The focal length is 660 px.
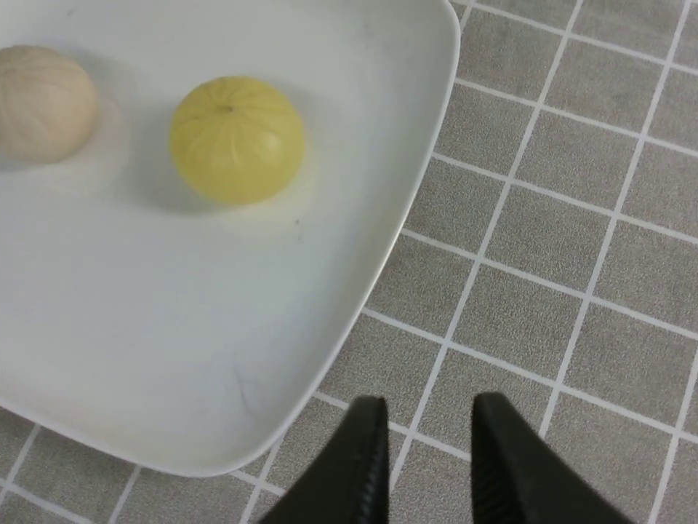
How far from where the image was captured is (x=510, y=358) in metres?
0.266

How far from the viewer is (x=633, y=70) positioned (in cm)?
30.1

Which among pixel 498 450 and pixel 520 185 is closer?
pixel 498 450

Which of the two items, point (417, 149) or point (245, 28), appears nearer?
point (417, 149)

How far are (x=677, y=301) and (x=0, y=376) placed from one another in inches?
11.16

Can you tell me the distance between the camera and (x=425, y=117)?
0.287 m

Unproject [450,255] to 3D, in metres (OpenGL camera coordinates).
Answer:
(0.044, 0.003, -0.284)

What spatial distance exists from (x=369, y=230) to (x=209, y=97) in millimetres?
83

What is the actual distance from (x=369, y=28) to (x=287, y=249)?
115mm

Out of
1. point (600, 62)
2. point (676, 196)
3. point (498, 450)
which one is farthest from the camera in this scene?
point (600, 62)

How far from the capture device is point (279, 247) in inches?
11.38

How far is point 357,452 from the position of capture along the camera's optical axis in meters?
0.092

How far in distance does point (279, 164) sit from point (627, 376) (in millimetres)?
164

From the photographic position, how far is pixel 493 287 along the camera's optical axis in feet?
0.909

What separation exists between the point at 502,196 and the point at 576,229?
0.115 feet

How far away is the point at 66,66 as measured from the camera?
0.974 ft

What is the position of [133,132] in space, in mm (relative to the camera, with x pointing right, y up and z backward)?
(-100, 60, -317)

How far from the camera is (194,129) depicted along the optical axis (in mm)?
265

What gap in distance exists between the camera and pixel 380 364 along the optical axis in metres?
0.273

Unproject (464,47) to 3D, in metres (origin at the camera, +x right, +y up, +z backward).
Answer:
(0.056, 0.103, -0.317)

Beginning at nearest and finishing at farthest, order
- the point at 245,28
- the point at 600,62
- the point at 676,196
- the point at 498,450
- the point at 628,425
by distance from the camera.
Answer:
the point at 498,450
the point at 628,425
the point at 676,196
the point at 600,62
the point at 245,28

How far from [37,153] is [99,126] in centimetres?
3.4

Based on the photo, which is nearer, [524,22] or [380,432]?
[380,432]
